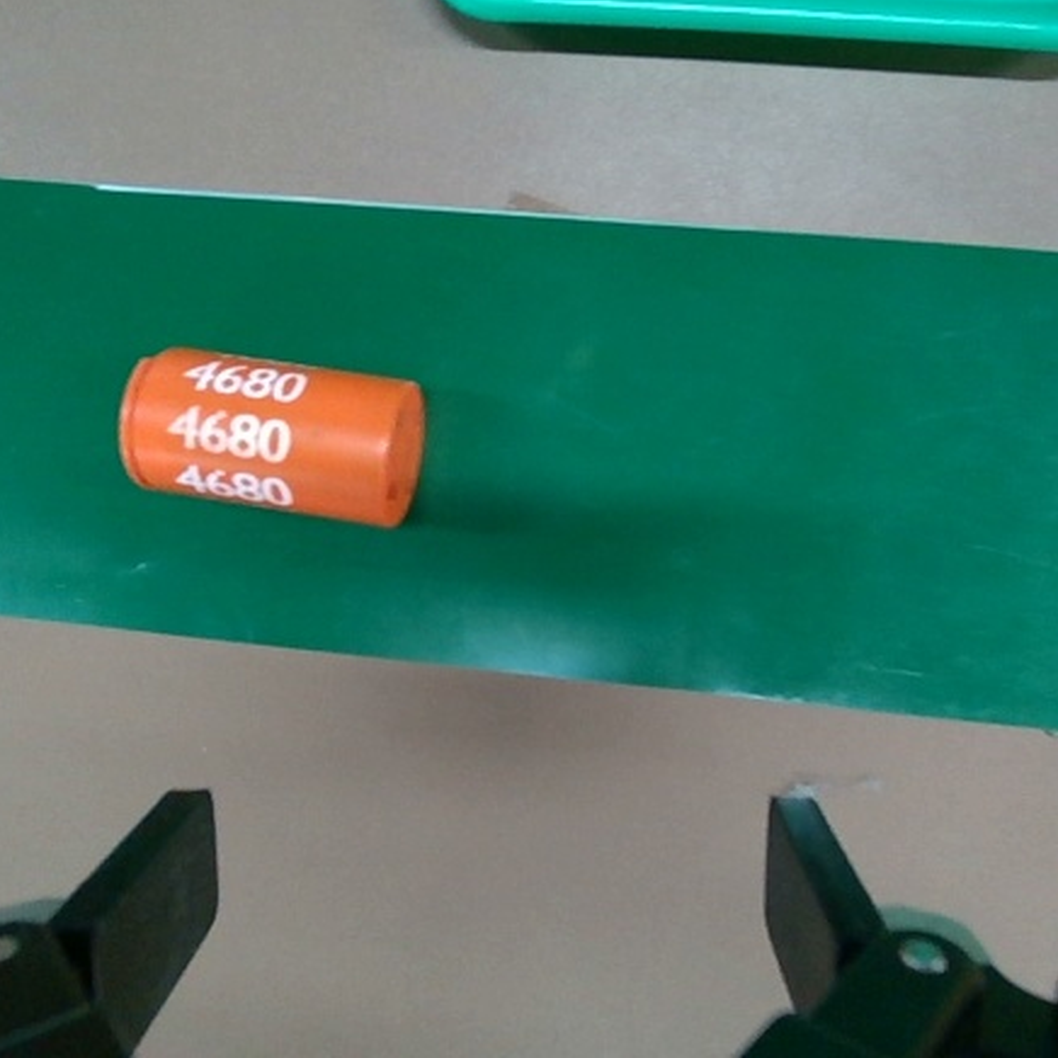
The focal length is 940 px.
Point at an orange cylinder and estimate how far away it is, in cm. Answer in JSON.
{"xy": [260, 433], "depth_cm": 27.6}
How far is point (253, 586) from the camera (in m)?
0.316
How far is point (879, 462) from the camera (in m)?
0.291
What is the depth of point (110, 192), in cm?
29.9
